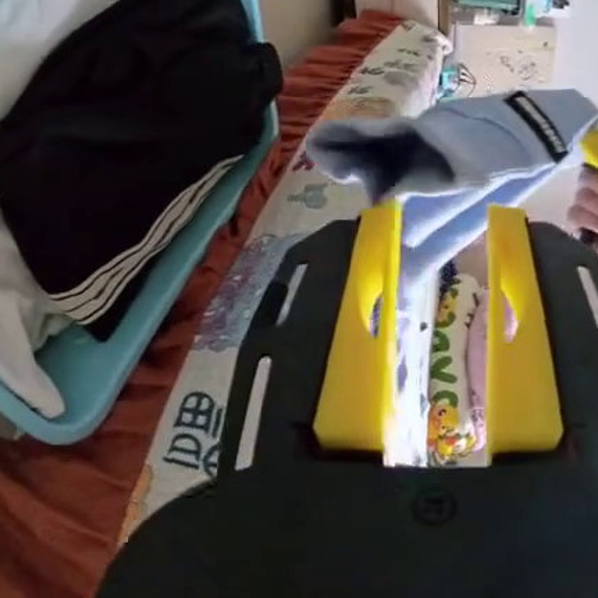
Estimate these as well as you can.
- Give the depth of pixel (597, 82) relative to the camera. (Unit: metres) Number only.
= 1.630
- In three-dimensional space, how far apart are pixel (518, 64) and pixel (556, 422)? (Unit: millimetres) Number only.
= 2465
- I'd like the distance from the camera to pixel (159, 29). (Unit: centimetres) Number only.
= 38.1
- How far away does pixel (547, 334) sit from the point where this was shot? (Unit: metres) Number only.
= 0.071
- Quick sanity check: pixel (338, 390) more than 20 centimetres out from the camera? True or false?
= False
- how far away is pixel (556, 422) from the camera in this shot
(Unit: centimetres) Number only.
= 5.9
